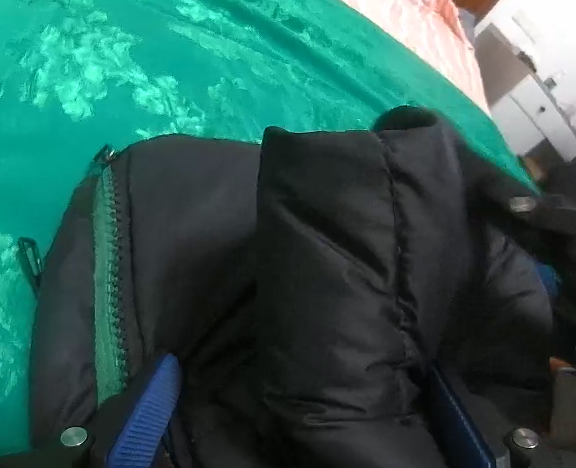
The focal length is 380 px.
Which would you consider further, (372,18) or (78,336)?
(372,18)

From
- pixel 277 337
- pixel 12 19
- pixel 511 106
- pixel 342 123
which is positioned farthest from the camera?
pixel 511 106

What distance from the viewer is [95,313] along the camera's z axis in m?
0.108

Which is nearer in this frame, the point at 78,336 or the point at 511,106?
the point at 78,336

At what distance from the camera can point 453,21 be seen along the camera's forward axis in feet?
4.256

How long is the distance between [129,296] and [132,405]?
4.4 centimetres

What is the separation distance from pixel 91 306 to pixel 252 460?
68 millimetres

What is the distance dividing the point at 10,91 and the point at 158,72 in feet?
0.322

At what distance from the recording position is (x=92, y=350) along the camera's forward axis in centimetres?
10.3

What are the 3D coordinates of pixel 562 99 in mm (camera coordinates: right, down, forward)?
(1672, -870, 1845)

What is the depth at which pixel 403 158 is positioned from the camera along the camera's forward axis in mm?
94

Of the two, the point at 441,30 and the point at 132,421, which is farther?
the point at 441,30

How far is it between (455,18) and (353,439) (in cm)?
166.3

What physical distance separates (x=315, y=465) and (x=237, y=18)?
0.383 metres

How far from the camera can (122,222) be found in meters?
0.123

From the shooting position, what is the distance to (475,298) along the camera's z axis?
0.111 metres

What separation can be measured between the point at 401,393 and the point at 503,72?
183.3cm

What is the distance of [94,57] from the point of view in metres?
0.195

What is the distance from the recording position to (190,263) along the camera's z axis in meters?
0.126

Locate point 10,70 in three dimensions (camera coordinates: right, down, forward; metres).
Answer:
(-0.146, -0.090, 0.153)

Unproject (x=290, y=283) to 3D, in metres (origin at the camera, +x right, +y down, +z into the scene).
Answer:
(0.001, 0.012, 0.093)

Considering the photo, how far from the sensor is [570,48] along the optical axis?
1580 mm

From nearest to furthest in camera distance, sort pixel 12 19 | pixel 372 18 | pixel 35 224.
1. pixel 35 224
2. pixel 12 19
3. pixel 372 18
